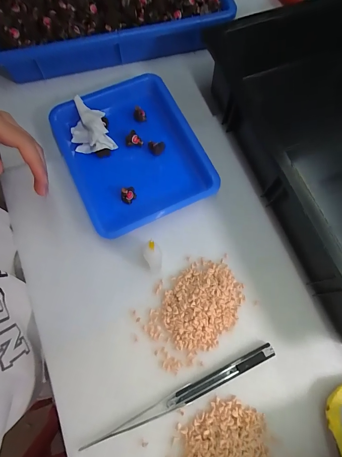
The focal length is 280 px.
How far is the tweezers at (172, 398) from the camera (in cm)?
31.9
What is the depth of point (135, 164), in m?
0.380
